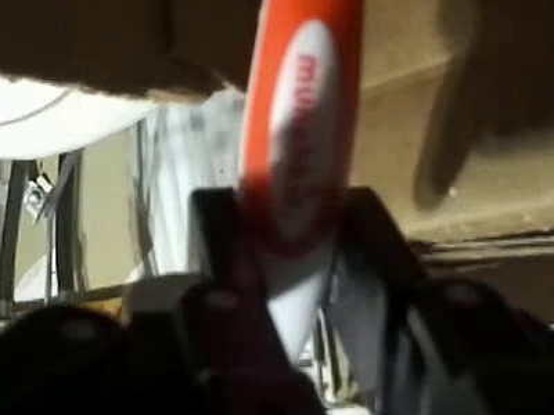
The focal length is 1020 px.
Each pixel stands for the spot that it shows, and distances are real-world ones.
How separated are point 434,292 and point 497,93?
5.9 centimetres

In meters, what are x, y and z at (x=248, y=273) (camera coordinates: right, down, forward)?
(-0.004, 0.009, 0.141)

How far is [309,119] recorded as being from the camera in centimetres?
15.1

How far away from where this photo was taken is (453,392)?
0.372ft

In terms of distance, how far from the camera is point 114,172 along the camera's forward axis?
42.11 inches

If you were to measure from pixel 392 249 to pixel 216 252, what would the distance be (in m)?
0.03

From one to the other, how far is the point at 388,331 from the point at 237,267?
0.070ft

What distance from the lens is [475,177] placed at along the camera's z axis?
18.5cm

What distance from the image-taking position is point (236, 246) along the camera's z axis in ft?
0.48

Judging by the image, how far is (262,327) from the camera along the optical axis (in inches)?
4.91

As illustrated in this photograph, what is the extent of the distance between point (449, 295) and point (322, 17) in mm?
43

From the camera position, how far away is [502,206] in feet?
0.60

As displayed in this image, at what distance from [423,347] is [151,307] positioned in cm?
3.6

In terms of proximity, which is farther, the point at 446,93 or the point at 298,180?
the point at 446,93

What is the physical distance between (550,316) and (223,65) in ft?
0.38

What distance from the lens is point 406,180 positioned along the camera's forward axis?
0.641 feet

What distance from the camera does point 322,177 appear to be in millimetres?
153

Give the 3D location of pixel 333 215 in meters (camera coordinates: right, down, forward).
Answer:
(0.008, 0.001, 0.157)

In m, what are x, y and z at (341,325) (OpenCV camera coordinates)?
(0.009, 0.018, 0.161)
